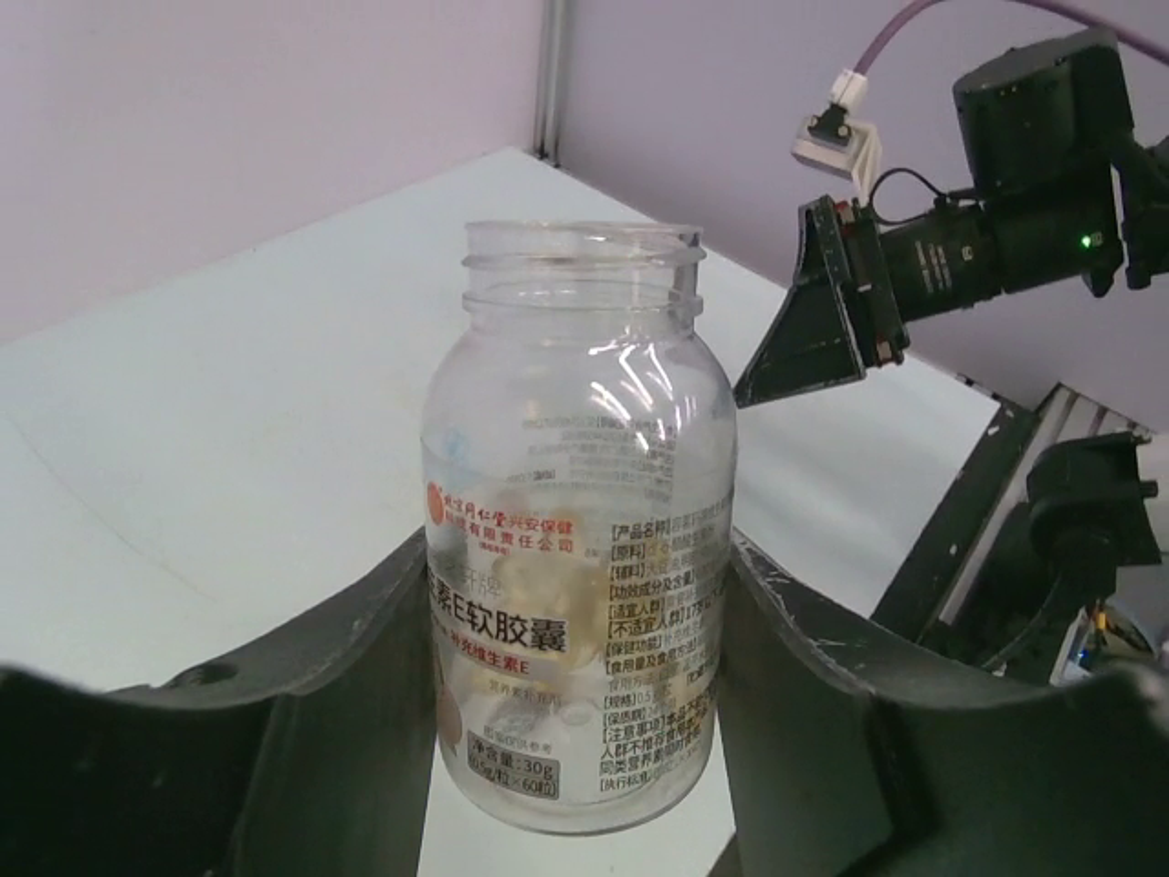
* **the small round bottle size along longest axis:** 3.5 inches
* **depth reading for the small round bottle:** 3.8 inches
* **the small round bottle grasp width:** 1.8 inches
